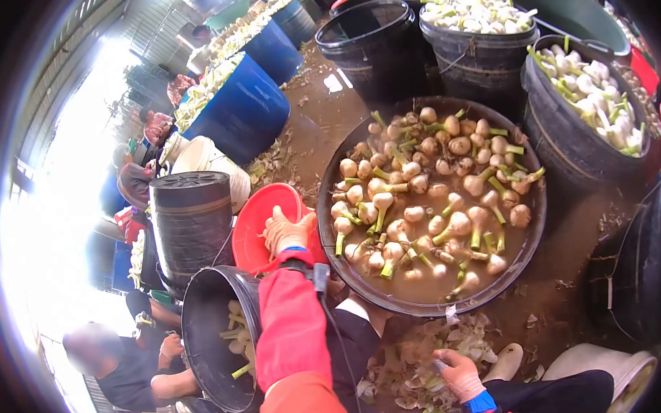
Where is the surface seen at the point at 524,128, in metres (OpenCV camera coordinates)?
(0.523, -0.223, 0.414)

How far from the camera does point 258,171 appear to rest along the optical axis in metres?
1.165

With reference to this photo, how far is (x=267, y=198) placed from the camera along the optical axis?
2.212 ft

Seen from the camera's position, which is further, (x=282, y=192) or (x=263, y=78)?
(x=263, y=78)

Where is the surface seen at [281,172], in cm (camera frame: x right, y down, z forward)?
(-24.4, -16.9, 108.2)

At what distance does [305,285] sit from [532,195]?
0.559 m

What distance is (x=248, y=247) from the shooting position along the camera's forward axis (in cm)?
69.9

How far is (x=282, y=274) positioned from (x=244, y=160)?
1.044 m

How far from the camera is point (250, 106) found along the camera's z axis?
1008 millimetres

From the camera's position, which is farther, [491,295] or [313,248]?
[313,248]

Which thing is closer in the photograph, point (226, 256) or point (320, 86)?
point (226, 256)

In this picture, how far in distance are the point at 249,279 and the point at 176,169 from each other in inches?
34.60

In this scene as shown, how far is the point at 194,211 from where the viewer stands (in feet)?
1.868

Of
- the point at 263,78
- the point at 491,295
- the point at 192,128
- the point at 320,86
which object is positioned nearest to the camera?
the point at 491,295

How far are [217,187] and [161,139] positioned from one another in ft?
9.215

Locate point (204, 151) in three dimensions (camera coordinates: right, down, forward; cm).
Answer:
(-57.0, -24.9, 86.9)

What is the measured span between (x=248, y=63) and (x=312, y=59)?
2.207 feet

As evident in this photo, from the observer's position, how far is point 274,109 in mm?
1102

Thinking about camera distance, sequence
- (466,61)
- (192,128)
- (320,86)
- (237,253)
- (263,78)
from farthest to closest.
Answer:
1. (320,86)
2. (263,78)
3. (192,128)
4. (237,253)
5. (466,61)

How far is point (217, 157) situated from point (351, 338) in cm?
94.7

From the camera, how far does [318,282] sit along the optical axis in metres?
0.396

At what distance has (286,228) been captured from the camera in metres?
0.472

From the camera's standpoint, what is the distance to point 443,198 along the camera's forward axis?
509 millimetres
